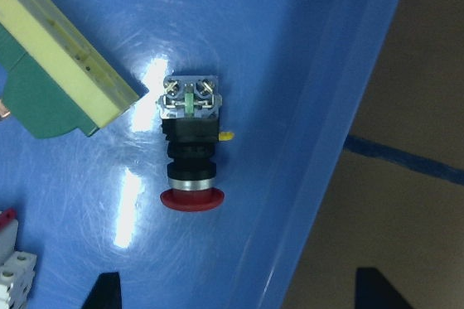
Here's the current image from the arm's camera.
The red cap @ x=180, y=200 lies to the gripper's left.
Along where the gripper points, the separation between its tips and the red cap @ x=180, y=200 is 6.3 centimetres.
